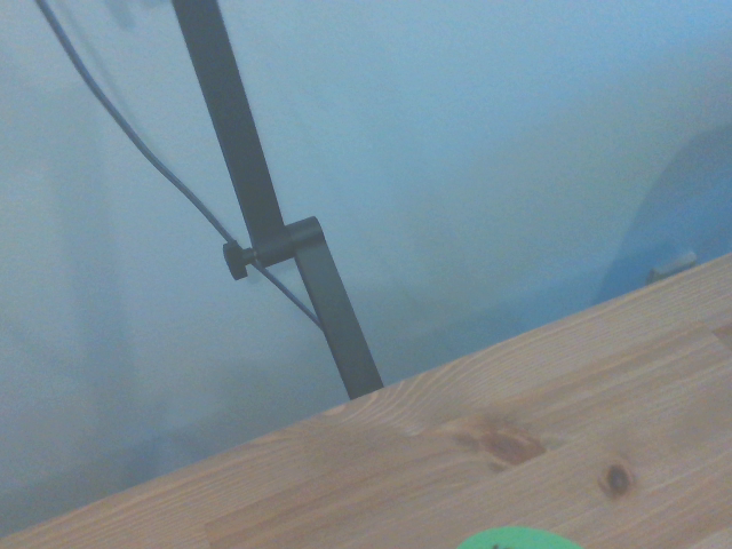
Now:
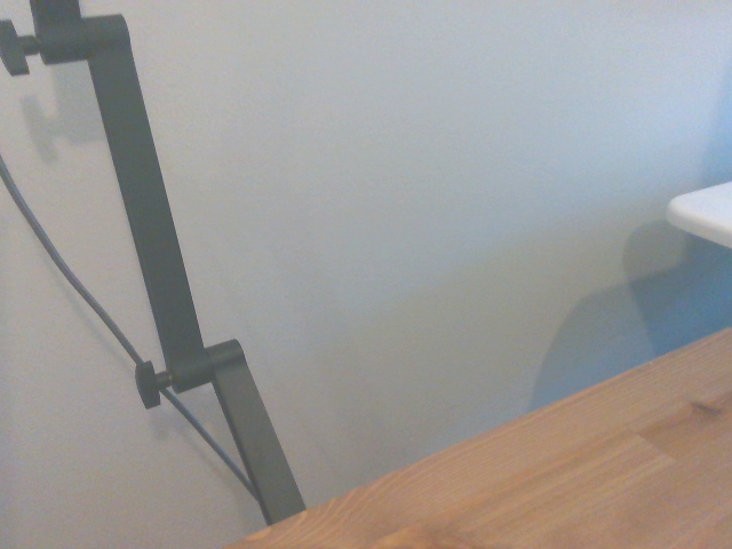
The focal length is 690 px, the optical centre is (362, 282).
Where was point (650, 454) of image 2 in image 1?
[722, 353]
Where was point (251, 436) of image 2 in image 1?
[330, 308]
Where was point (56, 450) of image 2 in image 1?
[161, 291]
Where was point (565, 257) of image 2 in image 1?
[677, 94]
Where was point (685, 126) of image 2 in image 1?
out of view
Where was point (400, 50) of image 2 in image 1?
out of view
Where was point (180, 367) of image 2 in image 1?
[263, 246]
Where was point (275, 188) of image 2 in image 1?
[355, 37]
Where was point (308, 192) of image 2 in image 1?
[391, 40]
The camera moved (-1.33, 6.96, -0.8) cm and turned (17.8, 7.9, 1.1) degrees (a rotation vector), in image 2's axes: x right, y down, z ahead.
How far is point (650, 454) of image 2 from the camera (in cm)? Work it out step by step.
Same point in image 1: (722, 353)
Lens distortion: small
Corrected for the turn = (722, 353) rotated by (-17.8, -7.9, -1.1) degrees = (635, 566)
Parallax in y = 566 - 454 = 112 px
Pixels from centre = 566 - 282 = 284 px
Depth = (focal length * move down - pixels from centre * move ahead) / parallax = (690 * 6.96 - 284 * (-0.8)) / 112 = (4802.4 - (-227.2)) / 112 = 5029.6 / 112 = 44.9 cm
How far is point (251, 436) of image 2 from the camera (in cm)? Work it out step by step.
Same point in image 1: (330, 308)
Lens distortion: small
Corrected for the turn = (330, 308) rotated by (-17.8, -7.9, -1.1) degrees = (230, 537)
Parallax in y = 537 - 436 = 101 px
Pixels from centre = 537 - 282 = 255 px
Depth = (focal length * move down - pixels from centre * move ahead) / parallax = (690 * 6.96 - 255 * (-0.8)) / 101 = (4802.4 - (-204)) / 101 = 5006.4 / 101 = 49.6 cm
